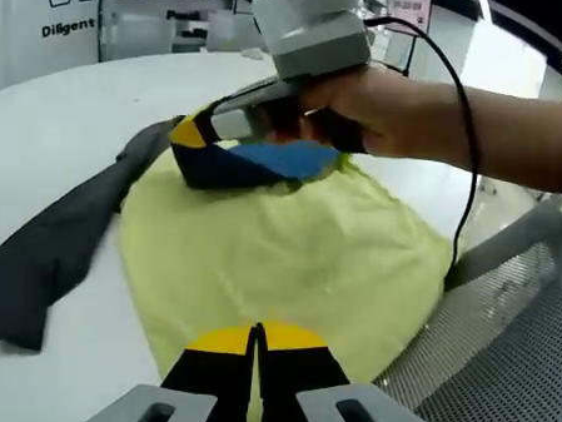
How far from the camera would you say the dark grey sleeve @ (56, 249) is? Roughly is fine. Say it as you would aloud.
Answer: eighteen centimetres
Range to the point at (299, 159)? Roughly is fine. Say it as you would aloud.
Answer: thirty-seven centimetres
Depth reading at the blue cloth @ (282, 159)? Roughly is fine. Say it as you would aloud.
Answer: thirty-six centimetres
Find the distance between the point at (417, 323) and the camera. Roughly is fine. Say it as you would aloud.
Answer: twenty-one centimetres
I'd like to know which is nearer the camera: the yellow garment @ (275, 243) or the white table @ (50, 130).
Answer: the yellow garment
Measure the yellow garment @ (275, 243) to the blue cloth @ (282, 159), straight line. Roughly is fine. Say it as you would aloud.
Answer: fifteen centimetres
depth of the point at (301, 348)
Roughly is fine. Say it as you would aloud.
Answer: nine centimetres
